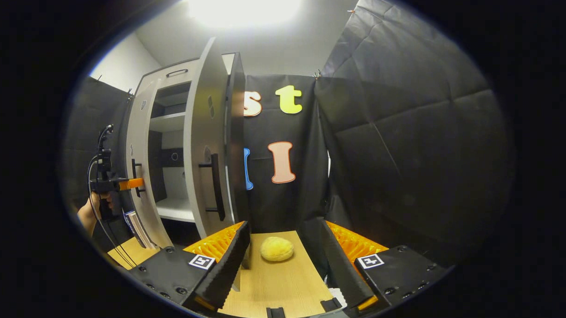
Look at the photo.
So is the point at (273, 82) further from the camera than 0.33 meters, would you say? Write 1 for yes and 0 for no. 0
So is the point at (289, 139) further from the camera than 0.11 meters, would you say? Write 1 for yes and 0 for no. 1
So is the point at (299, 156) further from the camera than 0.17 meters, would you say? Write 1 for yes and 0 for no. 1
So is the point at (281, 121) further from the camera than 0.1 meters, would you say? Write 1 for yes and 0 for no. 1
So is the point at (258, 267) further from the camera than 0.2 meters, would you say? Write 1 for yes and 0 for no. 0
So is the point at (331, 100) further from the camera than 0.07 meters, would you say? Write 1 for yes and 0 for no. 1
